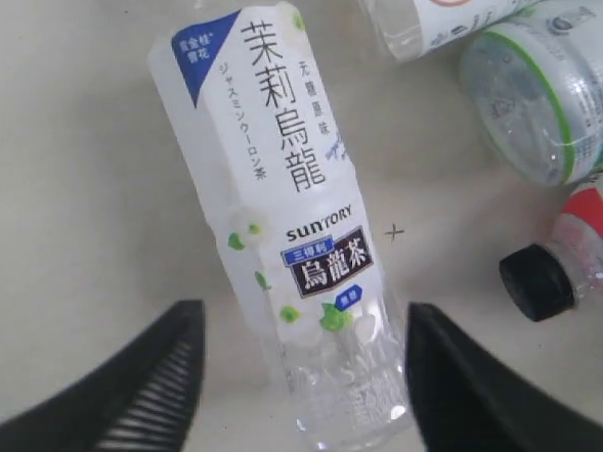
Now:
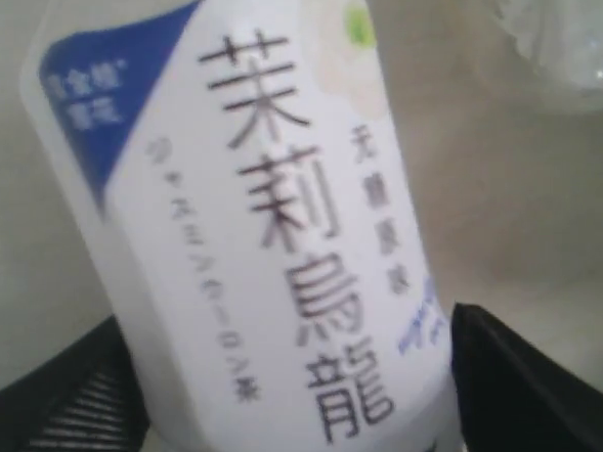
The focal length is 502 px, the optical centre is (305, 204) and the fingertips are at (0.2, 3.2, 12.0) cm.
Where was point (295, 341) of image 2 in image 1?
[280, 147]
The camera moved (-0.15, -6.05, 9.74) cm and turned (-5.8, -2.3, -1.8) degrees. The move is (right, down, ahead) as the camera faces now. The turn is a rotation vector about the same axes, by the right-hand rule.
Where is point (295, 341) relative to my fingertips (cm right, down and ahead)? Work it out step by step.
In image 1: (280, 147)
Lens distortion: small
Without the rotation = (280, 147) rotated by (5.8, 2.3, 1.8) degrees = (303, 94)
Shift in y = 94 - 341 = -247 px
Pixels from centre = 94 - 204 = -110 px
Depth = (focal length * move down - pixels from centre * move ahead) / shift = (502 * (-6.05) - (-110) * 9.74) / (-247) = (-3037.1 - (-1071.4)) / (-247) = -1965.7 / (-247) = 8.0 cm
Right of the camera = (x - centre x) * depth / focal length = (295 - 305) * 8.0 / 502 = -0.2 cm
Down from the camera = (y - centre y) * depth / focal length = (341 - 204) * 8.0 / 502 = 2.2 cm
Offset = (right, down, depth) - fingertips = (-0.2, 2.2, 8.0) - (0.2, 3.2, 12.0) = (-0.4, -1.0, -4.0) cm
Is that point where the fingertips would close? no
